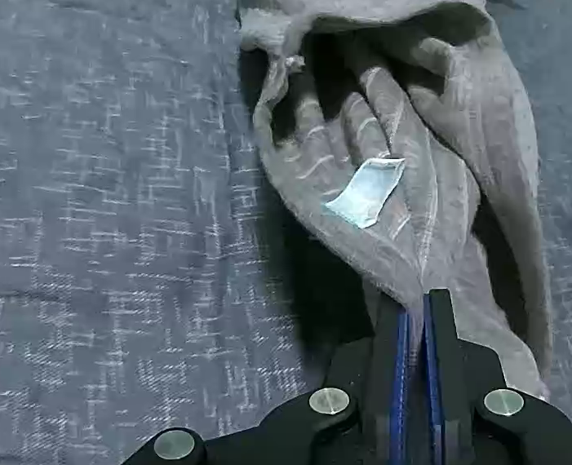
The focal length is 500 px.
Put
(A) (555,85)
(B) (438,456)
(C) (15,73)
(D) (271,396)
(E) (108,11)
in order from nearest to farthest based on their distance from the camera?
(B) (438,456)
(D) (271,396)
(C) (15,73)
(E) (108,11)
(A) (555,85)

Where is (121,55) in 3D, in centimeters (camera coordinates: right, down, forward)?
(-10.3, -10.0, 27.8)

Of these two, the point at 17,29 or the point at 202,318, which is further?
the point at 17,29

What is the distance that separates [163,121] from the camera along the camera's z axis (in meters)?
0.258

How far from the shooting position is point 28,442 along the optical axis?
0.540 feet

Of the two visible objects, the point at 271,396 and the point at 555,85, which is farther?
the point at 555,85

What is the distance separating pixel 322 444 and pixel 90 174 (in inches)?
7.59

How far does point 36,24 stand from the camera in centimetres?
27.2

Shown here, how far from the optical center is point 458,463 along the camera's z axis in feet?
0.227

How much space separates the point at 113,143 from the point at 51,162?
0.034 m

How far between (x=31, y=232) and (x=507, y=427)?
0.664ft

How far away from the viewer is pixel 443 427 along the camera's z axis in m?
0.076

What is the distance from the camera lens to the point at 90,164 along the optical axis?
0.764ft

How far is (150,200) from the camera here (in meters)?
0.234

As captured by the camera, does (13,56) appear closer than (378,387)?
No

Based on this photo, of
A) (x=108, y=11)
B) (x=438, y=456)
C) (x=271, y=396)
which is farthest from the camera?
(x=108, y=11)

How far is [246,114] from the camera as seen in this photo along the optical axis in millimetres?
275

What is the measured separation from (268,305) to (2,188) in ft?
0.445

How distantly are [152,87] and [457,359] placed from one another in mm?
234

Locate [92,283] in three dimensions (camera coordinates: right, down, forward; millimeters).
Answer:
(-85, 23, 207)

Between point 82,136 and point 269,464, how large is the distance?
21.3 centimetres

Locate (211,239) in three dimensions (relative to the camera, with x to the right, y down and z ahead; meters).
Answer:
(-0.035, 0.004, 0.235)

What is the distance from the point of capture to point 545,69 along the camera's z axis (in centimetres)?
43.3
